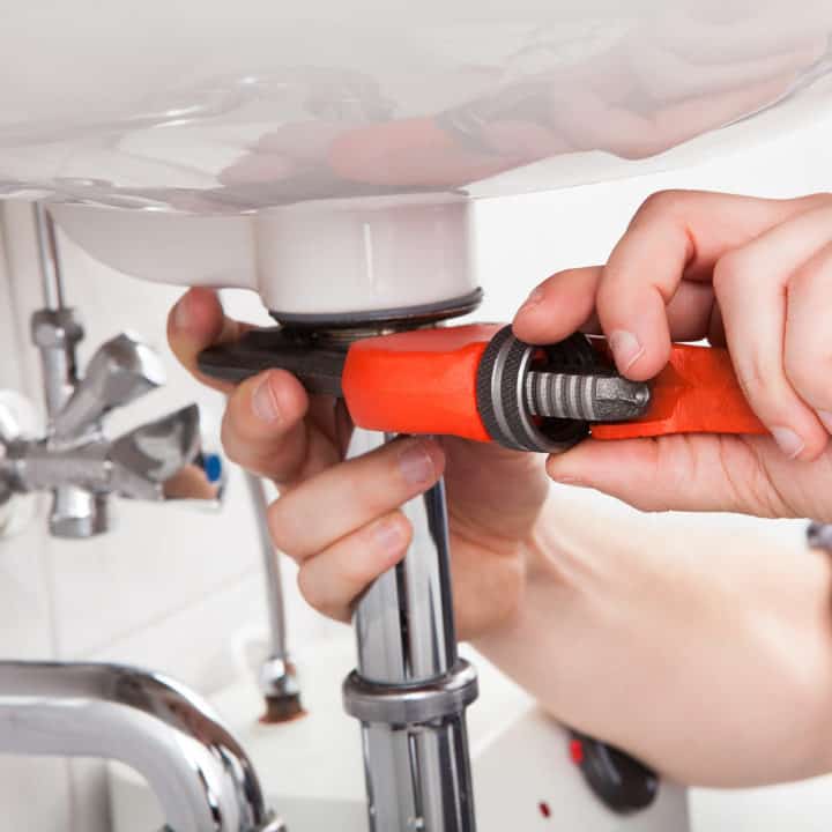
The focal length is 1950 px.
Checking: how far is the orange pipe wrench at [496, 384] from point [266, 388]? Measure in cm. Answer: The real-world distance between the orange pipe wrench at [496, 384] and point [266, 388] is approximately 13.6 cm.
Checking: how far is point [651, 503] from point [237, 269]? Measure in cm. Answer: The real-world distance between point [651, 503] and point [237, 269] is approximately 17.2 cm.
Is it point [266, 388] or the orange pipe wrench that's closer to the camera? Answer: Between point [266, 388] and the orange pipe wrench, the one closer to the camera is the orange pipe wrench.
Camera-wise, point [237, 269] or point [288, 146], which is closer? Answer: When point [237, 269] and point [288, 146] are compared by distance to the camera, the closer is point [288, 146].
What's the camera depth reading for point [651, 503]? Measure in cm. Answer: The photo places point [651, 503] at a depth of 63.9 cm.
